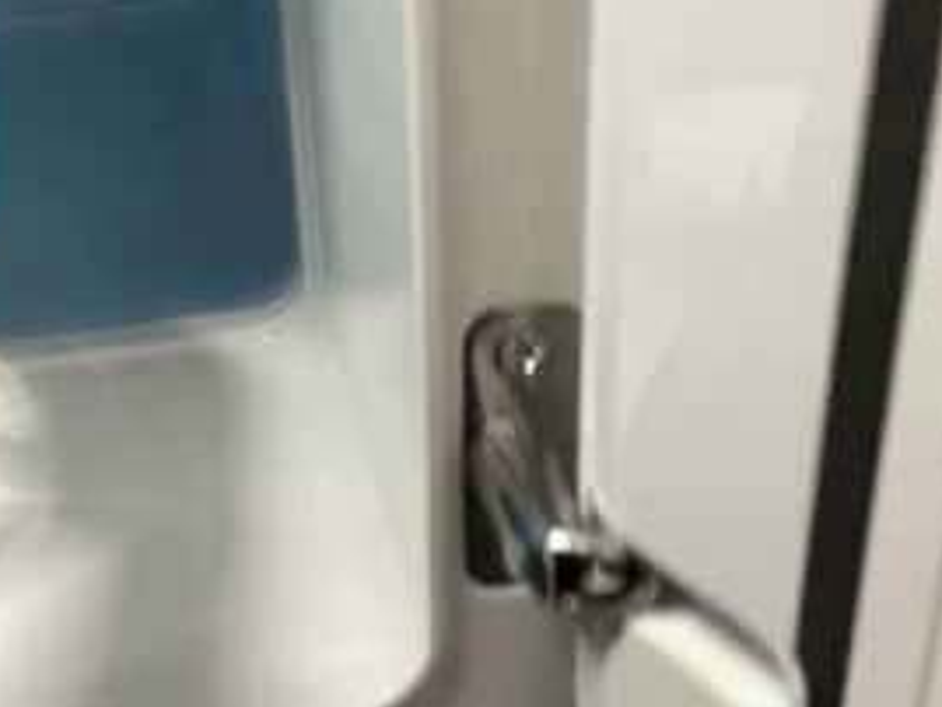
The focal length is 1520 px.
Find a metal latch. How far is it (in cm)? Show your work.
Position in the image: (520, 460)
Edge pixels: (499, 314), (587, 613)
Apparent size = sqrt((587 - 499)^2 + (613 - 314)^2) = 312 px
Actual size: about 2.8 cm
Depth = focal length * actual size / apparent size = 1520 * 2.8 / 312 = 13.6 cm
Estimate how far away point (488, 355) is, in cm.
14.8
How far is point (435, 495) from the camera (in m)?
0.16
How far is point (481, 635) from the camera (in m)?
0.17
